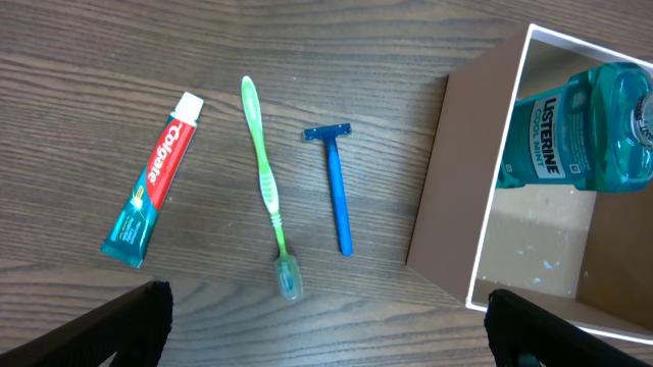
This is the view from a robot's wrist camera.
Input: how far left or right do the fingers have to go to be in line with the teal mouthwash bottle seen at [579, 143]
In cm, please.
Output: right: 14.8
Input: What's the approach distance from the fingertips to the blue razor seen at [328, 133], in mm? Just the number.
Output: 201
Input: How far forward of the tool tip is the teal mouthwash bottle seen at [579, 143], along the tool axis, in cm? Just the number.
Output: 11.3
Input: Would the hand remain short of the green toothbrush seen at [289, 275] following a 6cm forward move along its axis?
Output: Yes.
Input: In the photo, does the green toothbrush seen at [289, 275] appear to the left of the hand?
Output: Yes.
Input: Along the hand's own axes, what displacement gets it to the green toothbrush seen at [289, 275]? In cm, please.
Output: left: 3.0, down: 11.1, forward: 13.6
